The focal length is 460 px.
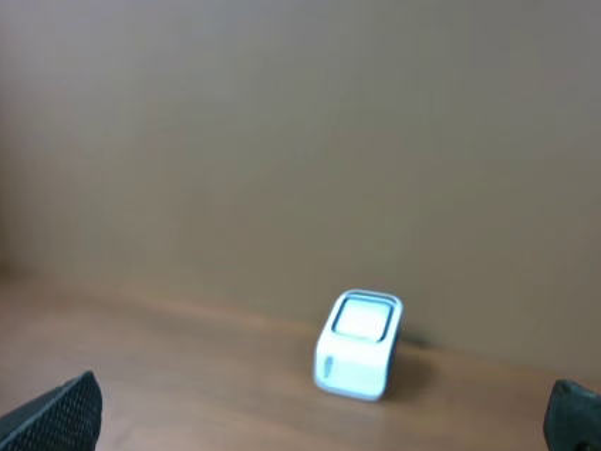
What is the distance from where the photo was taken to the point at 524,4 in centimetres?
50.5

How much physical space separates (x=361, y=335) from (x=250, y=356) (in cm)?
17.4

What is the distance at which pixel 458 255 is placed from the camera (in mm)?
606

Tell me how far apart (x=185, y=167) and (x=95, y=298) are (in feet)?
0.986

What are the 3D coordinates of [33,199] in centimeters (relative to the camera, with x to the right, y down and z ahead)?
(-53.3, -5.1, 94.7)

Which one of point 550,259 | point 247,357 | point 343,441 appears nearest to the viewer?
point 343,441

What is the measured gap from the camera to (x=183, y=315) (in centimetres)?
77.5

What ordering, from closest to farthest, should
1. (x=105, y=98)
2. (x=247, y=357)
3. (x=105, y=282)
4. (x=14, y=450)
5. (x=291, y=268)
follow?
(x=14, y=450)
(x=247, y=357)
(x=291, y=268)
(x=105, y=98)
(x=105, y=282)

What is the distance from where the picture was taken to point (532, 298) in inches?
22.72

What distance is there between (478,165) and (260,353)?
0.389 meters

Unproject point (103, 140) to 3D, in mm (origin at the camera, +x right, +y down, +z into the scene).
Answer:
(-345, -149, 827)

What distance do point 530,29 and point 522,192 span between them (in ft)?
0.616

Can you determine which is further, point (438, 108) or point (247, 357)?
point (247, 357)

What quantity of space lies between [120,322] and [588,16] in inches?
29.96

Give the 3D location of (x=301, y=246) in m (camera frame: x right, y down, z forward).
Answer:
(0.004, 0.033, 0.708)

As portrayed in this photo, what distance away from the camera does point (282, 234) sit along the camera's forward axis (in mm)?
718

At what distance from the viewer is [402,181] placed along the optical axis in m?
0.616

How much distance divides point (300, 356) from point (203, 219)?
283mm

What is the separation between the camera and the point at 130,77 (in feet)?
2.517

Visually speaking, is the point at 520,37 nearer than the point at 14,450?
No

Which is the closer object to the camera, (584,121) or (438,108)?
(584,121)

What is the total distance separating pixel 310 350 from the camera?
661 mm

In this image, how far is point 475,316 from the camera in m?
0.616
